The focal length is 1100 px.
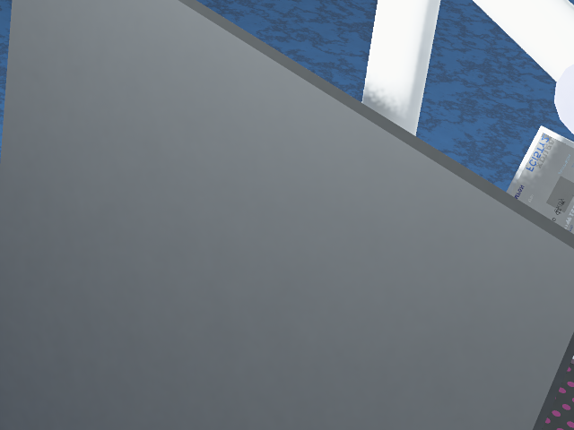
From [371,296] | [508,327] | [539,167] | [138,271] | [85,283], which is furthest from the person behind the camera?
[539,167]

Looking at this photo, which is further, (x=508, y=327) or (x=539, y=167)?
(x=539, y=167)

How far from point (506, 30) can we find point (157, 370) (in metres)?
0.616

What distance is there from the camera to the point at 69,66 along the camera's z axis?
1324 mm

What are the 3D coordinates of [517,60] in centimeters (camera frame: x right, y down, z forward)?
(100.5, -67.6, 481.2)

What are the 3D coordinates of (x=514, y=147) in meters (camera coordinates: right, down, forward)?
(0.836, -0.249, 4.050)

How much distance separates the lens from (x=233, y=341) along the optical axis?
1218 mm

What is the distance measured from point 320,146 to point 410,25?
1.513ft

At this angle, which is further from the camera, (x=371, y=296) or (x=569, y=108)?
(x=569, y=108)

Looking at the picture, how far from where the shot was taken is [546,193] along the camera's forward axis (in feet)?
6.329

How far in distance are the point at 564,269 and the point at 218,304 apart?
0.458 metres

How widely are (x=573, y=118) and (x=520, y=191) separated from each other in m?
0.566

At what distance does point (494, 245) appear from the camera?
0.923 metres

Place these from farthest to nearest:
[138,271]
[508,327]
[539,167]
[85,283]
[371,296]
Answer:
[539,167]
[85,283]
[138,271]
[371,296]
[508,327]

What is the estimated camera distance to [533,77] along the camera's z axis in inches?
184.20

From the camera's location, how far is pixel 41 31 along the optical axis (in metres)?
1.350

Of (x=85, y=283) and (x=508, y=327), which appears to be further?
(x=85, y=283)

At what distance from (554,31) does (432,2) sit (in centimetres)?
16.7

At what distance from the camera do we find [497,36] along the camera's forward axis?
502.3 centimetres

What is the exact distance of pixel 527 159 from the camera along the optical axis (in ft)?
6.400

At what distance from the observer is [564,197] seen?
1.912 meters

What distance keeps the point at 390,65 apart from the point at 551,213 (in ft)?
1.918

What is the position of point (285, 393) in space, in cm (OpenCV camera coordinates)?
(-0.1, 19.1, 117.3)
